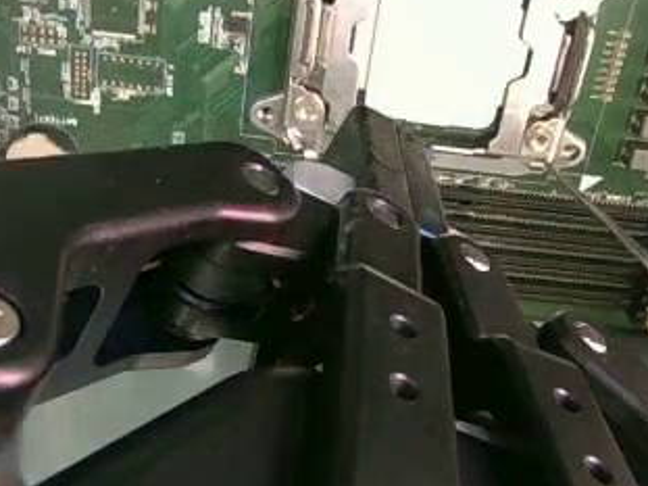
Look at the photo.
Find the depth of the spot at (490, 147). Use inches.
Roughly 9.7in.

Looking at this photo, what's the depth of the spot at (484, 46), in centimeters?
Its depth is about 23.1cm.

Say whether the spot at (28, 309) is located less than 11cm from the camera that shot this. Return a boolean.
True

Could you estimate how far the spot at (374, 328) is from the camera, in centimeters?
I'd say 9.0cm.

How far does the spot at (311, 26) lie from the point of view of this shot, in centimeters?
That's 23.0cm.

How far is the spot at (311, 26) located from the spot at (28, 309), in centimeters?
Somewhere around 17.1cm.

